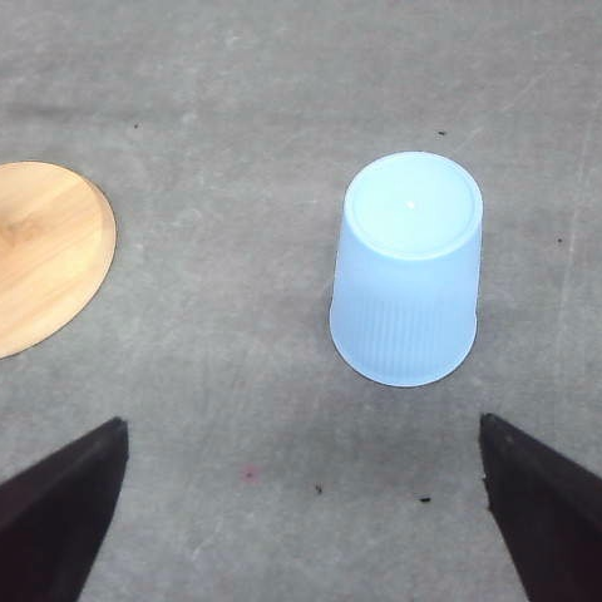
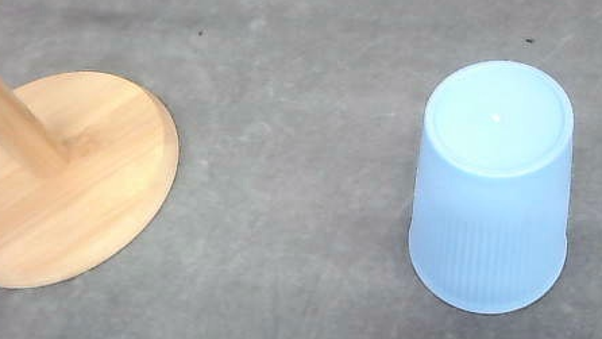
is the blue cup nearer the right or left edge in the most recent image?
right
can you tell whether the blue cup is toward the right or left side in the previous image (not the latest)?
right
